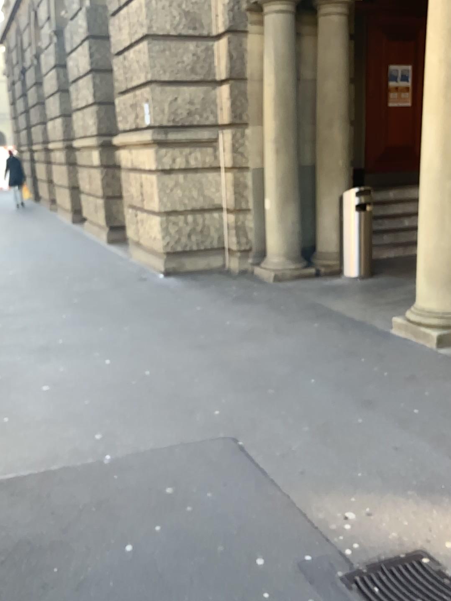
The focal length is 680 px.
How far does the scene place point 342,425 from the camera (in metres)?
3.88

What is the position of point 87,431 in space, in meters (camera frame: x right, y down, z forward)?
(-0.79, 0.76, 3.90)

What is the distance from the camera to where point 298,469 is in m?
3.40

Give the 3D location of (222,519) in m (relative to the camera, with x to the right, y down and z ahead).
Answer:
(-0.01, 0.97, 2.96)

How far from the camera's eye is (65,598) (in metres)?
2.45

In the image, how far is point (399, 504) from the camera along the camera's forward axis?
3.04m

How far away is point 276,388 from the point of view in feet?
14.8

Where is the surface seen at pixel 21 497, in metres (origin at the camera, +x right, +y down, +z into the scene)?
(-0.95, 0.92, 3.18)

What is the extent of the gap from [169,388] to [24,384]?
39.0 inches

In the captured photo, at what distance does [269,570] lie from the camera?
2611 mm

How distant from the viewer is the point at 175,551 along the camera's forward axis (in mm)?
2735

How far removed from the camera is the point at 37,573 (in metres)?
2.60

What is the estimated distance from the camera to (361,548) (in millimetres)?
2756
